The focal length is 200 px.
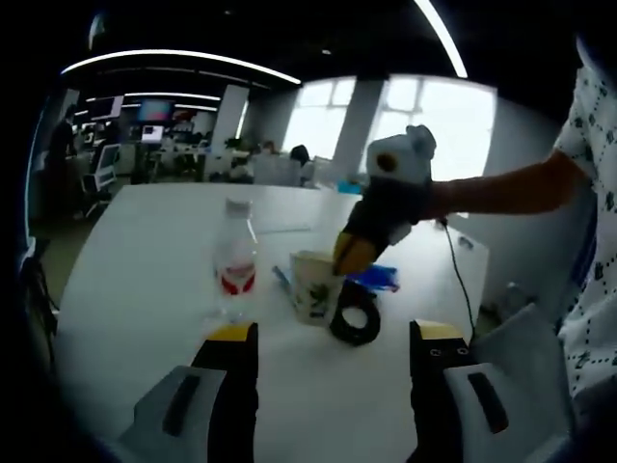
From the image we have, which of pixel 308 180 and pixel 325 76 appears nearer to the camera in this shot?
pixel 308 180

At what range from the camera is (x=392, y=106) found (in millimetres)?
2475

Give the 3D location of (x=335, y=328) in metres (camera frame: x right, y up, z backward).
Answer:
(0.012, -0.141, -0.295)

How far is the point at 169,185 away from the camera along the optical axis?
0.718 meters

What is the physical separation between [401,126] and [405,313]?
2822 mm

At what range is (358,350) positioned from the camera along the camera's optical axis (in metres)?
0.273

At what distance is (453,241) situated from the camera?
45.98 inches

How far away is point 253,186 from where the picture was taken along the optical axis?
103.6 centimetres

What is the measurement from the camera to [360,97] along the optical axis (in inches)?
108.51

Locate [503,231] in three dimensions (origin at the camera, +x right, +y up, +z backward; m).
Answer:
(1.975, 0.063, -1.675)

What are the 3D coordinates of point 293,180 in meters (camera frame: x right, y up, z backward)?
(-0.326, 0.530, -1.846)

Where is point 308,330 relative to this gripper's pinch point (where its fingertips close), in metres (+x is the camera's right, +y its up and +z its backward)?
(-0.027, -0.091, -0.165)

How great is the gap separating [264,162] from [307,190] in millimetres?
611

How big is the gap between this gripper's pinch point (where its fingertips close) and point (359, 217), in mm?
143

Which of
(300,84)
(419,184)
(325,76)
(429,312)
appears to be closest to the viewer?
(419,184)

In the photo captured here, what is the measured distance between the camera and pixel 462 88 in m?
1.723

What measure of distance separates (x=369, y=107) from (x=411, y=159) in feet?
10.467

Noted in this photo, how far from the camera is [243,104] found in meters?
4.350

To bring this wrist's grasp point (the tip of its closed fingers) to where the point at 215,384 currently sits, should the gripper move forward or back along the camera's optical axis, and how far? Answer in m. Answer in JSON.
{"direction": "back", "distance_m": 0.072}

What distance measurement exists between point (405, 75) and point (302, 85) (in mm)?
2492

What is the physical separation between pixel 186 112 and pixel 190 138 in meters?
0.903

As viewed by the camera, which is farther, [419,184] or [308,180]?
[308,180]

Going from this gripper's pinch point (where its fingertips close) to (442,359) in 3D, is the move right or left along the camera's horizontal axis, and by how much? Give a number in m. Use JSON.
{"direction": "right", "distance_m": 0.052}

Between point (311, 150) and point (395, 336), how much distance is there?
382.3 centimetres

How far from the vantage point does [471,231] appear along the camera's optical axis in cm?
196.9

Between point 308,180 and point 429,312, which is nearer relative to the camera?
point 429,312

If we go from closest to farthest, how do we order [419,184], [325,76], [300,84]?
[419,184], [325,76], [300,84]
